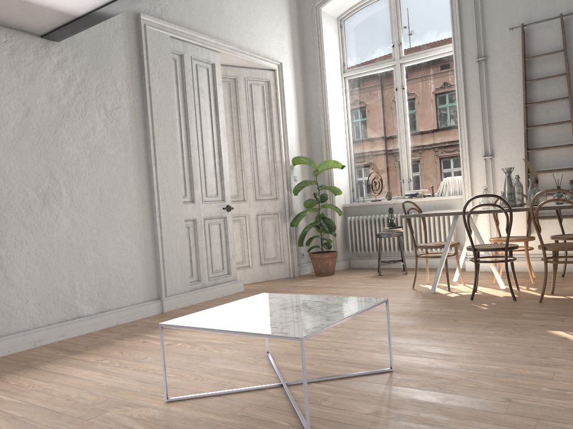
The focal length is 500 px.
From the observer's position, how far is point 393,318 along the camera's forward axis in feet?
12.8

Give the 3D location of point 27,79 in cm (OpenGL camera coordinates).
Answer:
(-204, 110, -390)

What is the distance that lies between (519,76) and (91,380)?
17.5ft

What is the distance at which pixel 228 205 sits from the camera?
19.0ft

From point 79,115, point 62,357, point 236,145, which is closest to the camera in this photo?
point 62,357

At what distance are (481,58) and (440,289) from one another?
281 cm

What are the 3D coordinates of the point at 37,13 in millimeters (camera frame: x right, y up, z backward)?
(-1801, 1484, -3584)

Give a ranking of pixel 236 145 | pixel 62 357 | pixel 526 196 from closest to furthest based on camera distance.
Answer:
pixel 62 357 < pixel 526 196 < pixel 236 145

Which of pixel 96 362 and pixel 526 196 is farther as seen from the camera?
pixel 526 196

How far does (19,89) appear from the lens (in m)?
3.85

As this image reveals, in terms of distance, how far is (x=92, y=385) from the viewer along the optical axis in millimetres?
2809

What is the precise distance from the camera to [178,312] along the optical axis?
4.80 metres

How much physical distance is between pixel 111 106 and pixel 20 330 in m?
2.07

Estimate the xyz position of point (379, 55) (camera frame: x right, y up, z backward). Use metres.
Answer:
(1.33, 2.35, -7.13)

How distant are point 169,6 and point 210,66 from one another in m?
0.79

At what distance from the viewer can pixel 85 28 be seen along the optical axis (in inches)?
153

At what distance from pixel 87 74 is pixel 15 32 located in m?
0.64

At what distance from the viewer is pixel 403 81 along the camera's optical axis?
693 cm

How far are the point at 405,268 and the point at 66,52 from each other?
4398 millimetres

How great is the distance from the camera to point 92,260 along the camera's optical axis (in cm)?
428

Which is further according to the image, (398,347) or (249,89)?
(249,89)

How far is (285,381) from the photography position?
104 inches

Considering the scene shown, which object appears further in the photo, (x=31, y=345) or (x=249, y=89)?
(x=249, y=89)
